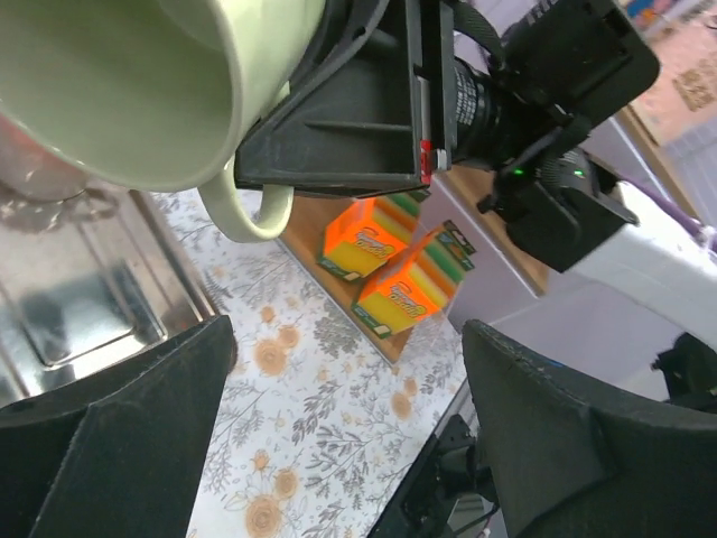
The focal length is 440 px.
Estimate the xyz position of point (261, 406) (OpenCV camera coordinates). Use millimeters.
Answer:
(-100, 151, 497)

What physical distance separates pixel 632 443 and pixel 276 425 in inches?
18.86

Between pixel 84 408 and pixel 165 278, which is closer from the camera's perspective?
pixel 84 408

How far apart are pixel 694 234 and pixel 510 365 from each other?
0.285 meters

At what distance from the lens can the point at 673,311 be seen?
12.18 inches

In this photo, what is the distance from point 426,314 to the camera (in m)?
0.596

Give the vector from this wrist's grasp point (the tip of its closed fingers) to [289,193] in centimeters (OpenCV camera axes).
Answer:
(-2.2, -5.0, 2.5)

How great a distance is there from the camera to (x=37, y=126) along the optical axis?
133 mm

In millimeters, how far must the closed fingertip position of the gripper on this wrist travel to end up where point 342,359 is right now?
469

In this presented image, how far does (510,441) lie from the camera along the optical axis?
106mm

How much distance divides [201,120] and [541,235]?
0.217 metres

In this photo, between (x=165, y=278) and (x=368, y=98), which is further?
(x=165, y=278)

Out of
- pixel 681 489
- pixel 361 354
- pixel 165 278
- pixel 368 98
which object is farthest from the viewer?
pixel 361 354

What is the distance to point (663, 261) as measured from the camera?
0.932 ft

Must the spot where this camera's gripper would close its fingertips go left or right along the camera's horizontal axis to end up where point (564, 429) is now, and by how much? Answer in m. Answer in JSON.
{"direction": "right", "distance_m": 0.040}

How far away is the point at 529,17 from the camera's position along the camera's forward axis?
0.761 ft

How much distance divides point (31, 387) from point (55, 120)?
1.057ft

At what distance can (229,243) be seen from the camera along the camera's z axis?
1.864ft

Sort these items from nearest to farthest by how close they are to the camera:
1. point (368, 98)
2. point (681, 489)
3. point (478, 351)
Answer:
1. point (681, 489)
2. point (478, 351)
3. point (368, 98)

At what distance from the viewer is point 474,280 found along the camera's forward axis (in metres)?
0.810

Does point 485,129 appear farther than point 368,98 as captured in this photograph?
Yes

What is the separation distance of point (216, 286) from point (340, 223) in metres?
0.200

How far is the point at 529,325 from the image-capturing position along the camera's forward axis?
797mm

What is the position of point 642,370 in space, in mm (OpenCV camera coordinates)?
(493, 164, 732)

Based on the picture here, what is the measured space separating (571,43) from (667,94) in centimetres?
29.4

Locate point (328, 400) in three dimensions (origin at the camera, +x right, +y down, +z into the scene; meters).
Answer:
(-0.027, 0.163, 0.561)

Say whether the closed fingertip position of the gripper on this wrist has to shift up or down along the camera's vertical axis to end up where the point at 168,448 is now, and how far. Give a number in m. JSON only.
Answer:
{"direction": "down", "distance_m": 0.023}
